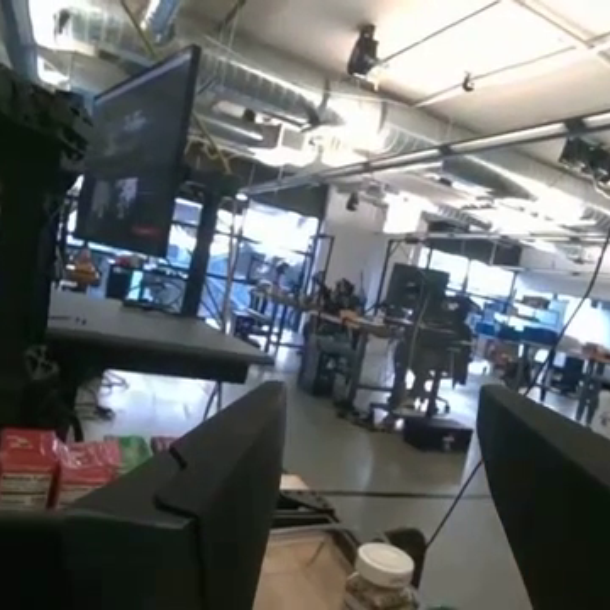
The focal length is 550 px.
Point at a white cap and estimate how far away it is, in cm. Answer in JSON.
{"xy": [385, 565], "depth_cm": 41.7}
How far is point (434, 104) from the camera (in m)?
4.533
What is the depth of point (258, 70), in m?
4.176
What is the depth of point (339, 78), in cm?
445.4
